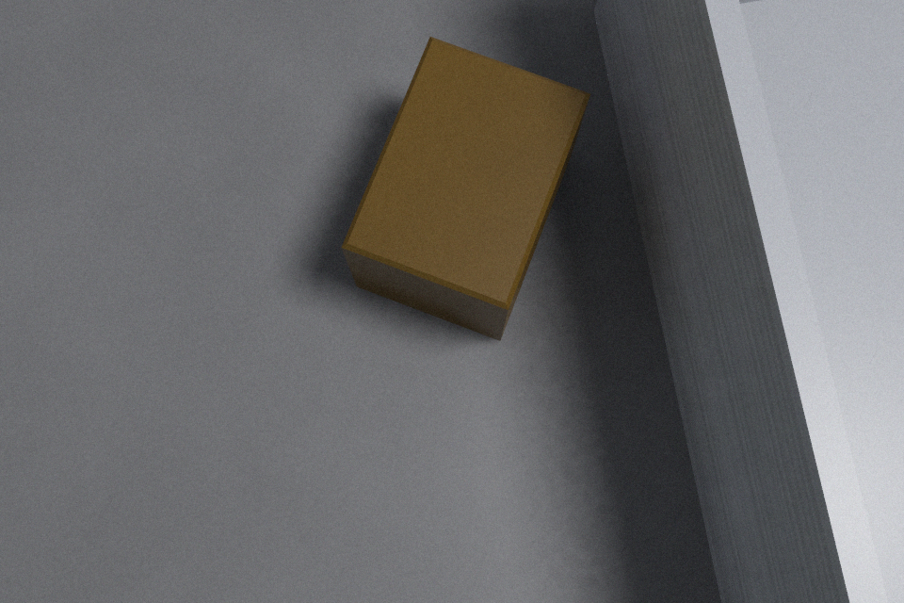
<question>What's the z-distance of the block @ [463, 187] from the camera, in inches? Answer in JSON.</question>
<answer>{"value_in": 7.9}</answer>
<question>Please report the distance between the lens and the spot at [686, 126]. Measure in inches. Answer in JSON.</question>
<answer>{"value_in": 7.3}</answer>
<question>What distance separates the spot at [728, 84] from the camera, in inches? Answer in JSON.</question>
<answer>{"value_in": 6.3}</answer>
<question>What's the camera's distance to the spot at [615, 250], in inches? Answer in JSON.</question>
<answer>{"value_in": 9.2}</answer>
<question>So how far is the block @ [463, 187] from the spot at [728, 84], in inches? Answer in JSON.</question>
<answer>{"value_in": 2.2}</answer>
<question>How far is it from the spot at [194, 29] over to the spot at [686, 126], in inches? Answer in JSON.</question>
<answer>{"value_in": 4.7}</answer>
